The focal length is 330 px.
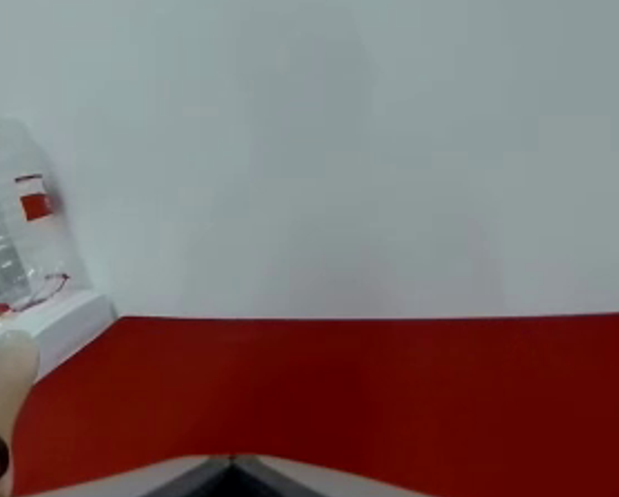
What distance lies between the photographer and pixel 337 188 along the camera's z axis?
1.887 feet

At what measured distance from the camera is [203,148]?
1.943 feet

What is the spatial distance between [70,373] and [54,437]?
0.653 feet

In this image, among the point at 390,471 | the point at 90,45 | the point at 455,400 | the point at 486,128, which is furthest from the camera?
the point at 90,45

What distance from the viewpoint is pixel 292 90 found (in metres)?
0.540

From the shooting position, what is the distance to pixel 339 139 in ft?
1.810

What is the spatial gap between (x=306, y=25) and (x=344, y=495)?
60.2cm

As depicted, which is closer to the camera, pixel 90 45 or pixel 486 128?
pixel 486 128

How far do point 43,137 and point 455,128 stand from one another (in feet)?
2.848

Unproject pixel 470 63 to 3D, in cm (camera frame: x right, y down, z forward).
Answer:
(25.1, -27.7, 48.3)

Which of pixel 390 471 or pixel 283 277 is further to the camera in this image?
pixel 283 277

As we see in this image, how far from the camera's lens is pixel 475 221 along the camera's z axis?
549 millimetres

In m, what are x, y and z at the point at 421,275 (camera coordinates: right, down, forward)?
(0.195, 0.044, 0.590)

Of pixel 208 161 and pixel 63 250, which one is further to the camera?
pixel 63 250

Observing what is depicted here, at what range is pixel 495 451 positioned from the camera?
32.7 centimetres

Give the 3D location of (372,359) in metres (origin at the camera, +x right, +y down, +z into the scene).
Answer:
(0.102, 0.170, 0.513)

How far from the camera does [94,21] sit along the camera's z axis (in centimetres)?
54.3

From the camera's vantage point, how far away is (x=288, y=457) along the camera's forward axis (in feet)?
1.136

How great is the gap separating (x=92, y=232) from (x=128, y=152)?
0.231 metres

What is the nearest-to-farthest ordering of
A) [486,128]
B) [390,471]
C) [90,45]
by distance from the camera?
[390,471] < [486,128] < [90,45]

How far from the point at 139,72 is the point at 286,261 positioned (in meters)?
0.467

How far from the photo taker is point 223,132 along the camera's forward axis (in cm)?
57.8

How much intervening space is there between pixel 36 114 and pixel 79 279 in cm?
43.8
